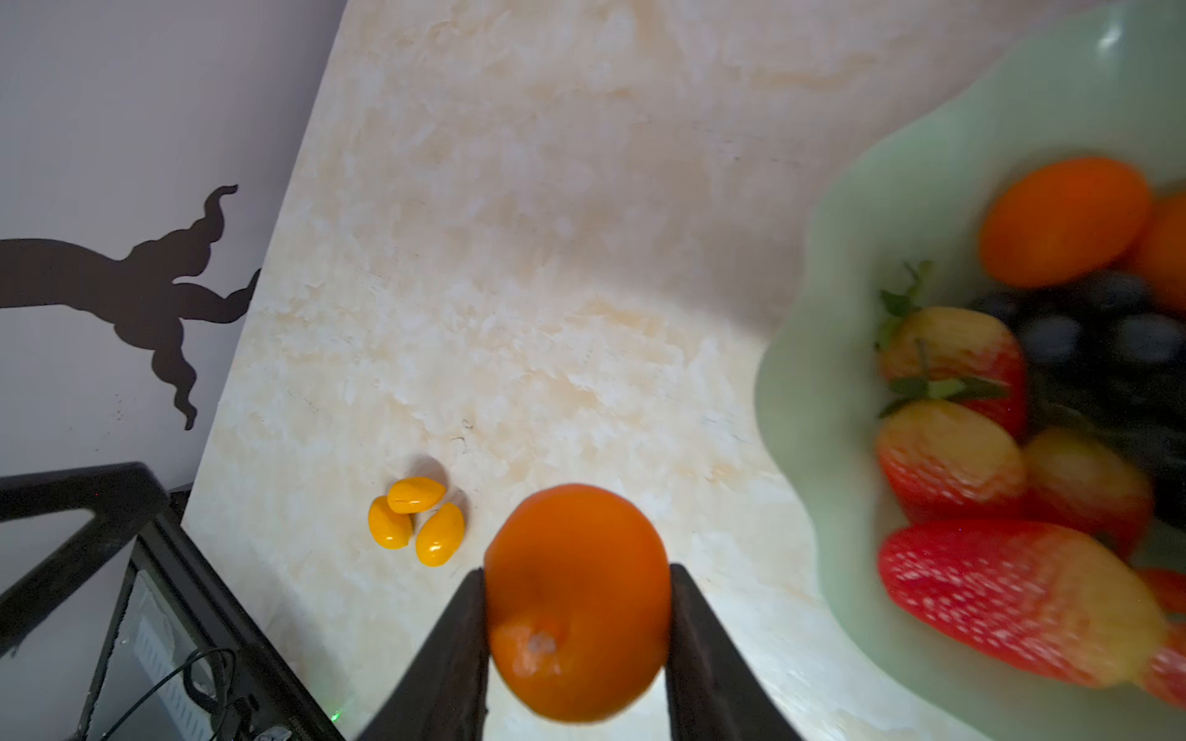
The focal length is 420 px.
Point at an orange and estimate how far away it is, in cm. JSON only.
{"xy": [578, 577], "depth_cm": 7.9}
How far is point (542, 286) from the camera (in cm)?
27.3
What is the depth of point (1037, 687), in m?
0.12
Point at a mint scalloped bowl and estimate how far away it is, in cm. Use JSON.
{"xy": [1039, 121], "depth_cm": 14.4}
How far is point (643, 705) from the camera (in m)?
0.22
